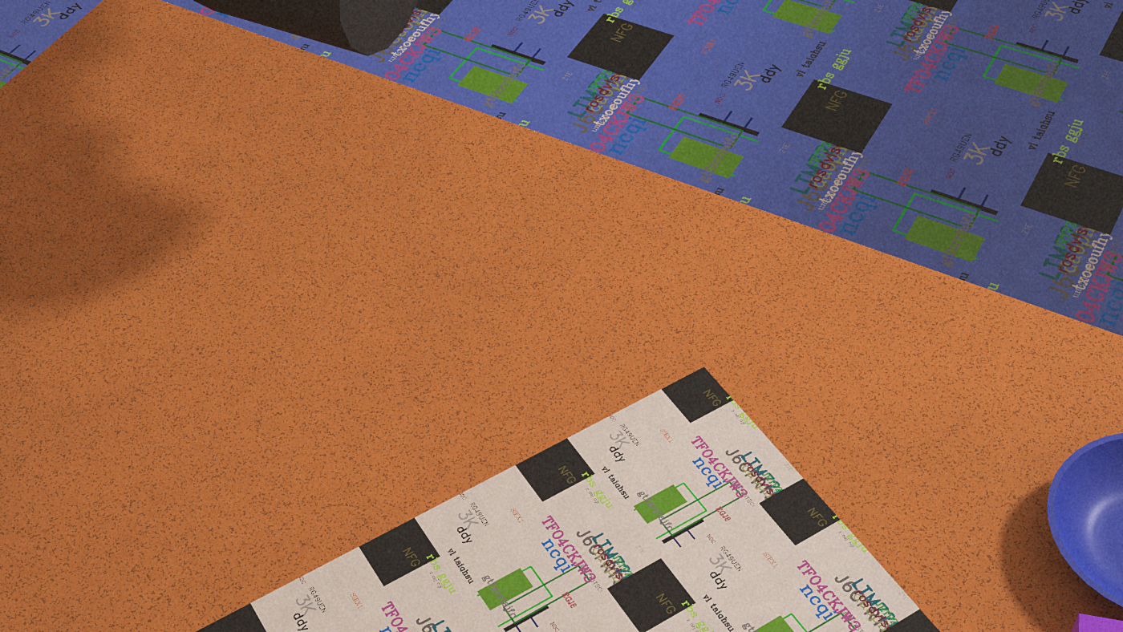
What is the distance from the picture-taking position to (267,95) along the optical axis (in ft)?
3.087

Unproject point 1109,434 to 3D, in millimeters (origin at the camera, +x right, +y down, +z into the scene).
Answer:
(259, 56, 750)

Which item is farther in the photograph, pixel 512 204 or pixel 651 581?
pixel 512 204

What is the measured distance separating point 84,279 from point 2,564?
0.583 feet

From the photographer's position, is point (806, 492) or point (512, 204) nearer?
point (806, 492)

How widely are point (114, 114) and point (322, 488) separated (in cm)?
31.2

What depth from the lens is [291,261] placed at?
850 mm

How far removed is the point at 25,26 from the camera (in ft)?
7.271

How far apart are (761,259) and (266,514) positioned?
0.943ft

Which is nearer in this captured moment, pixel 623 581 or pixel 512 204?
pixel 623 581

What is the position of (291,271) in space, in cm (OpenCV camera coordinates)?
(-14.4, -2.4, 84.5)

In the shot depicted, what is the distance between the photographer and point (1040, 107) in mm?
2008

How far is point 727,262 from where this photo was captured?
835 millimetres

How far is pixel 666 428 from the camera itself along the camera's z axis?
2.508ft

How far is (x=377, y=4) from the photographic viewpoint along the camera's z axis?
0.765m

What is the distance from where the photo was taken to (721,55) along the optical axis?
6.904 feet

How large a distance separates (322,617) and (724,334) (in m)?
0.246

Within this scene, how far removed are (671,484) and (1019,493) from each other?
15.9 centimetres

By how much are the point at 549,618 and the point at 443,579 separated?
0.052 metres

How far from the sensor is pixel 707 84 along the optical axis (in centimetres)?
206.7

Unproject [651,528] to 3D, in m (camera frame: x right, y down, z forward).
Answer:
(0.041, 0.097, 0.727)
